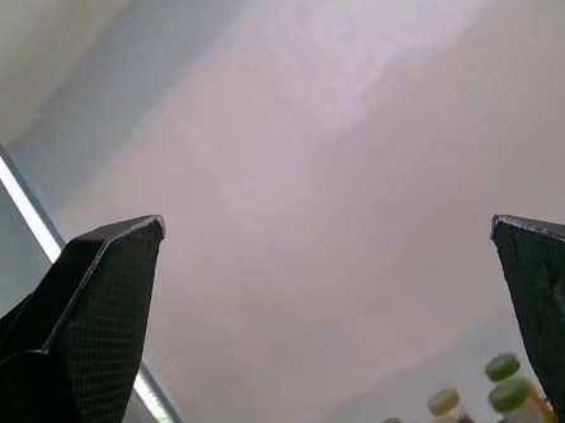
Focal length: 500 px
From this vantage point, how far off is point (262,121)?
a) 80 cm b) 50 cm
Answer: a
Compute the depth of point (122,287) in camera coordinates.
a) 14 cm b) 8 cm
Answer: b
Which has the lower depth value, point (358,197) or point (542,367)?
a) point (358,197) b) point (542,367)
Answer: b
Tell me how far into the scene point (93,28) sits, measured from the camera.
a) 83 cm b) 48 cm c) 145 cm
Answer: a
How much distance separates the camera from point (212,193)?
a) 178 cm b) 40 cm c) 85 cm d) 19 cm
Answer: c
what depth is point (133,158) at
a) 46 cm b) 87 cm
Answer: b
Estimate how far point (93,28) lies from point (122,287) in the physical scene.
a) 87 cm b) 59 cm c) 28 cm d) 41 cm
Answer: a
